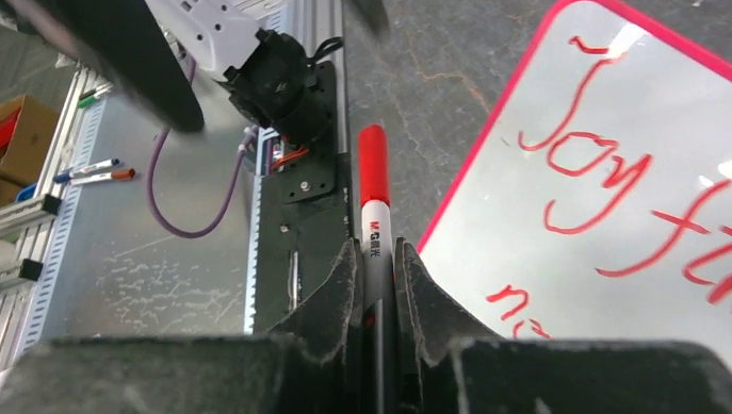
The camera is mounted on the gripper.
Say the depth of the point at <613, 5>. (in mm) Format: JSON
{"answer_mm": 227}

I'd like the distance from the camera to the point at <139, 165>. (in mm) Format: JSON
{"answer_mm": 703}

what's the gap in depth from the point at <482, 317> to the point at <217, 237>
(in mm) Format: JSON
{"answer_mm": 243}

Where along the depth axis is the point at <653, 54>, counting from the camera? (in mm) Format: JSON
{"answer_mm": 213}

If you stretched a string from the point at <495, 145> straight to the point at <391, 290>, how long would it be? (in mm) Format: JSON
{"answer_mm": 220}

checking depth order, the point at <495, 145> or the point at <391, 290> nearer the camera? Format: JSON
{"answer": "point at <391, 290>"}

